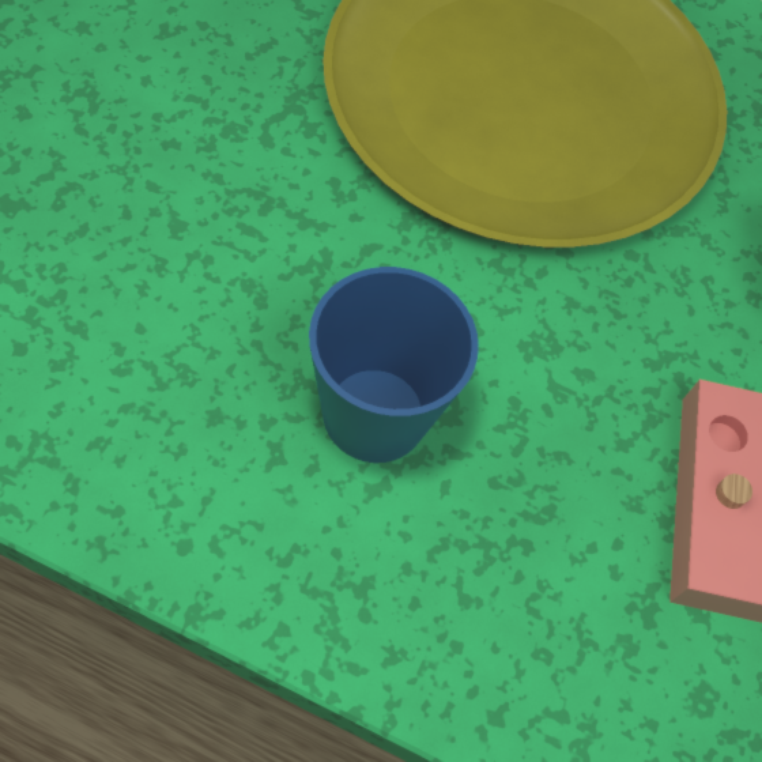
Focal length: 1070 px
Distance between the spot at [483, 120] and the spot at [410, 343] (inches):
6.8
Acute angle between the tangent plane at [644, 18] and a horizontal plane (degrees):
20
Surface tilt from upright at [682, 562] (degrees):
0
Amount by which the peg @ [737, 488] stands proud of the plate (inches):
0.3
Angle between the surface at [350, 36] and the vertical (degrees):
66
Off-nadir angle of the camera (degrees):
28
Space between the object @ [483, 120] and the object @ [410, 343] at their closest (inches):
3.2
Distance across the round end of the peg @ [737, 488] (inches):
0.6
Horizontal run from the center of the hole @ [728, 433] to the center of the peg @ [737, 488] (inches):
1.2
